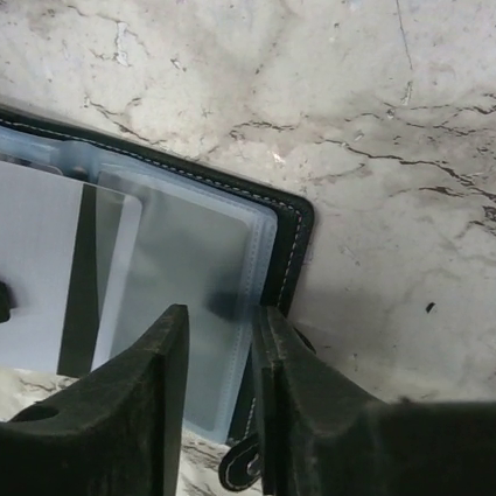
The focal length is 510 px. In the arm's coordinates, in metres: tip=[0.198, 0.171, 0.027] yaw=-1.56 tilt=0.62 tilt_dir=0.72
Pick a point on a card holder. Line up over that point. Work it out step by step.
Card holder: pixel (222, 238)
Going straight down, the gripper lands at: (239, 296)
Error right in the image: about -0.006 m
Error up in the image: about 0.019 m
Image right, in the arm's axes = (cos(yaw), sin(yaw)) = (cos(-1.56), sin(-1.56)) = (0.011, -1.000)
Image up, in the arm's axes = (-sin(yaw), cos(yaw)) = (1.000, 0.011)
Move = error right * image right + error up * image up = -0.006 * (0.011, -1.000) + 0.019 * (1.000, 0.011) = (0.019, 0.006) m
Goal = tip + move = (0.198, 0.171) + (0.019, 0.006) = (0.217, 0.177) m
Distance to move = sqrt(0.019^2 + 0.006^2) = 0.01992 m
Lined up to begin with (within 0.02 m)? 0.01992 < 0.02, so yes
